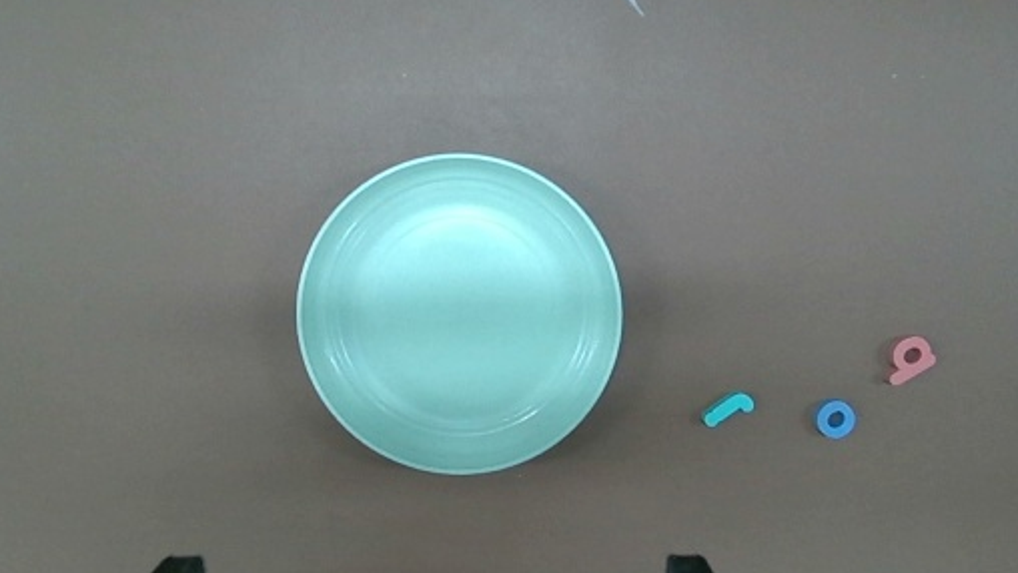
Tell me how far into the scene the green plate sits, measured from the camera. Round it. 49 cm
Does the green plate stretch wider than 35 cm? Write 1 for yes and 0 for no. 0
